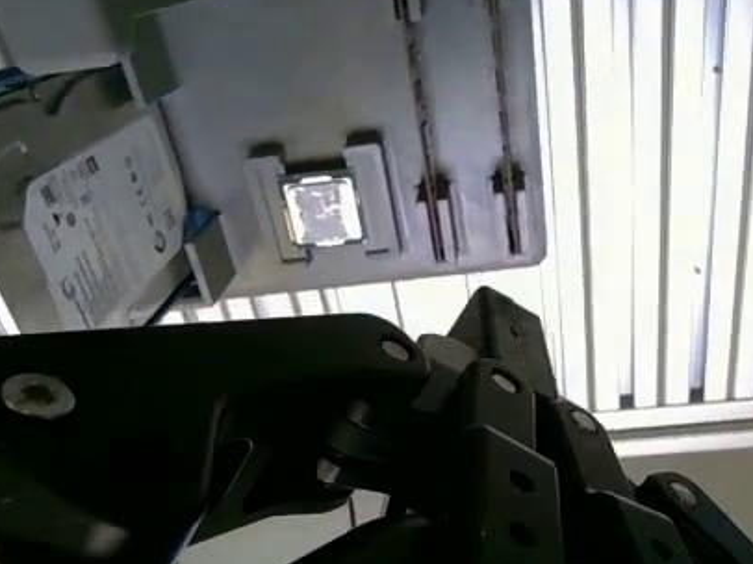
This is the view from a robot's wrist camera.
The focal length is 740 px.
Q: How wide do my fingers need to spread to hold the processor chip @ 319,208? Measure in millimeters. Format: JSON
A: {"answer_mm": 34}
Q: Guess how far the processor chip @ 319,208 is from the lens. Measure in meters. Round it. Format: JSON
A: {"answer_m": 0.35}
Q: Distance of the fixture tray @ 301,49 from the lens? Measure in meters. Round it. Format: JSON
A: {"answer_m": 0.32}
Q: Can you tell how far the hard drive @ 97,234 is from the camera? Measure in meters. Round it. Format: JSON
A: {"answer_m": 0.28}
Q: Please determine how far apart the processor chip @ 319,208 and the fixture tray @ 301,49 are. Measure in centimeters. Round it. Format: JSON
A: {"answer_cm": 7}
